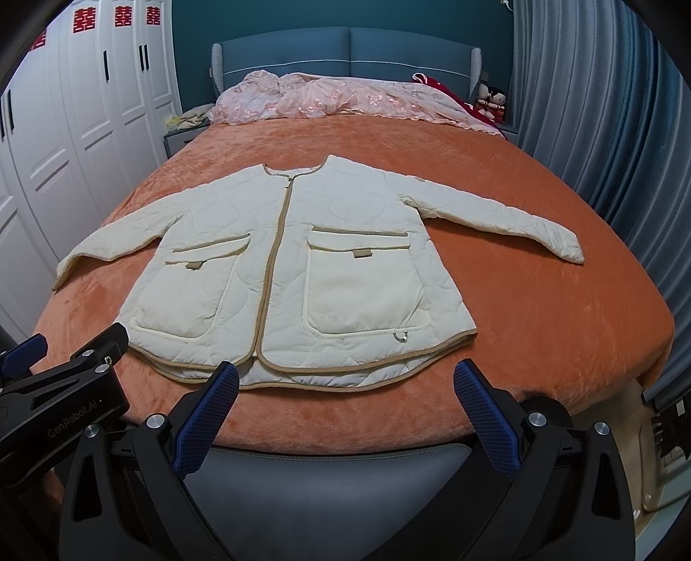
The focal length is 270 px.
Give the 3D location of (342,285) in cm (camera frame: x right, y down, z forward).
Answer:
(-0.5, -0.6, 35.1)

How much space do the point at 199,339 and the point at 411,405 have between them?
0.857ft

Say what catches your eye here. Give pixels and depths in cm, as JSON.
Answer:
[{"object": "cream quilted jacket", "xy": [297, 276], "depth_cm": 37.0}, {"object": "orange bedspread", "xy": [540, 311], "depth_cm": 35.3}, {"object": "rumpled pink quilt", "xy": [337, 98], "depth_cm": 120.3}]

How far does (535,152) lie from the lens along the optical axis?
1.41 metres

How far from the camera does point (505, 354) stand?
0.30 meters

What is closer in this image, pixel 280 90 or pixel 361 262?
pixel 361 262

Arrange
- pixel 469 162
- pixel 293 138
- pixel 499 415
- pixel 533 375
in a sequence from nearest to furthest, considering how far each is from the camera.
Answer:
pixel 499 415, pixel 533 375, pixel 469 162, pixel 293 138

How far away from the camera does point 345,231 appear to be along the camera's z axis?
0.44 meters

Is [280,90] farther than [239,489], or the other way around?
[280,90]

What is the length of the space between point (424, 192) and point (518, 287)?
282mm

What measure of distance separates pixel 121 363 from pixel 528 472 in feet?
1.46

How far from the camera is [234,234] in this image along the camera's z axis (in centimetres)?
44.6

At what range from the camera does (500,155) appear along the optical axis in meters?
0.93

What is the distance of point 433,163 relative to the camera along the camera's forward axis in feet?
2.47

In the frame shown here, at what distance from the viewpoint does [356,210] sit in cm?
48.6

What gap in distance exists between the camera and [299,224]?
46.2cm

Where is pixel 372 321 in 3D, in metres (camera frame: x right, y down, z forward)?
(0.030, 0.036, 0.312)

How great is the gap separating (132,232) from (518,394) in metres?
0.79
